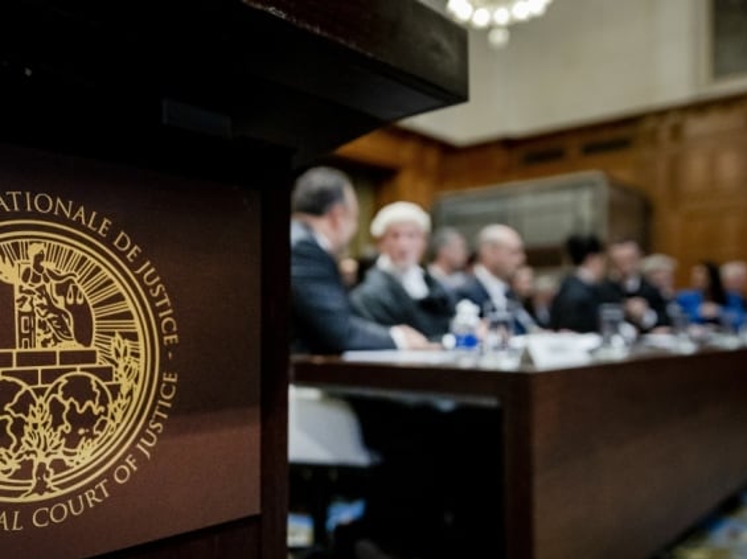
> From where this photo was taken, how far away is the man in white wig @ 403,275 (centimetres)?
316.4
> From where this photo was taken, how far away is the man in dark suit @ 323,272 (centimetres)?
240.0
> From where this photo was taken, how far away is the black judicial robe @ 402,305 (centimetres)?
300.8
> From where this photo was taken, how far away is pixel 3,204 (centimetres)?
92.8
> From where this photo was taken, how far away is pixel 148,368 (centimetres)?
99.8
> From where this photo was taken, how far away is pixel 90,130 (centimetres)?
97.1
